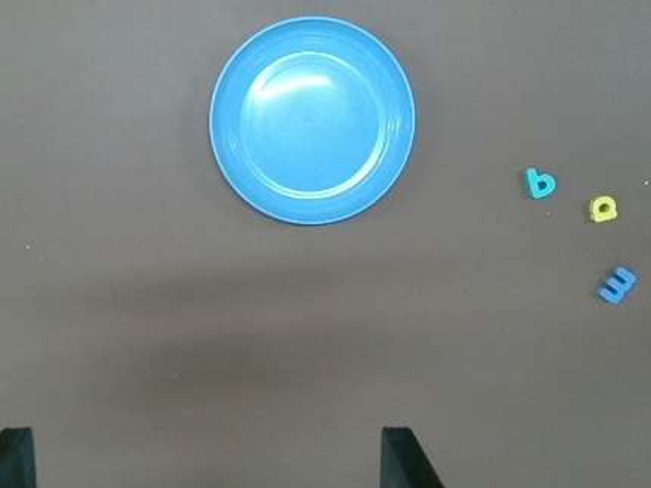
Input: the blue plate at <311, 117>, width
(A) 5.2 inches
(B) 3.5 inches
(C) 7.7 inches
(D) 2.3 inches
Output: C
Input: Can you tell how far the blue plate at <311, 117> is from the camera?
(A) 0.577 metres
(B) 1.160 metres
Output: A
